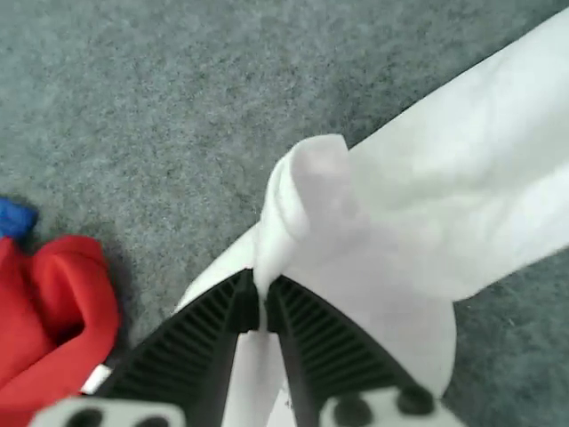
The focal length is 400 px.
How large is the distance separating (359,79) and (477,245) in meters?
0.123

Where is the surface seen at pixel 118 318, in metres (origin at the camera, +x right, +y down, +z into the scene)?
(-0.097, 0.062, 0.239)

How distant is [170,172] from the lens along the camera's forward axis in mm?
256

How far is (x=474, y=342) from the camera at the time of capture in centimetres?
19.7

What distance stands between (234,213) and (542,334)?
17.1cm

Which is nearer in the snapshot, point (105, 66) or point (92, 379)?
point (92, 379)

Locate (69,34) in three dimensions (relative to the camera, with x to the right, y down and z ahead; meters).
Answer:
(-0.161, -0.136, 0.305)

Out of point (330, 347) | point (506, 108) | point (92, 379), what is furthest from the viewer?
point (92, 379)

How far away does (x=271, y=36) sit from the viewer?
0.266 m

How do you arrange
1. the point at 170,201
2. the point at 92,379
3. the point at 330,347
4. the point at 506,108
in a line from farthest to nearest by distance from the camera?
the point at 170,201 → the point at 92,379 → the point at 506,108 → the point at 330,347

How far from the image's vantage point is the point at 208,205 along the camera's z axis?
0.245 meters

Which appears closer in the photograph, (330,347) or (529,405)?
(330,347)

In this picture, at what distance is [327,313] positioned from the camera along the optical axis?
10.7 centimetres

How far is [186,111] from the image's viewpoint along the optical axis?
26.5 centimetres

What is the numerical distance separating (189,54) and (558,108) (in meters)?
0.219

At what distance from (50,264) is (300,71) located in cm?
18.3

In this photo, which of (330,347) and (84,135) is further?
(84,135)

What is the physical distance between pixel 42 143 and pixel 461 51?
28.2 cm

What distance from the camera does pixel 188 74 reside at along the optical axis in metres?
0.272

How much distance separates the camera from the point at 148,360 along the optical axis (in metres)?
0.090

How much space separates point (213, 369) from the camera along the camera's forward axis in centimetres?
9.1

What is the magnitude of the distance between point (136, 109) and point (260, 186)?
0.107m

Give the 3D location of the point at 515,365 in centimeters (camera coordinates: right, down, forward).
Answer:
(11.1, 7.2, 19.1)
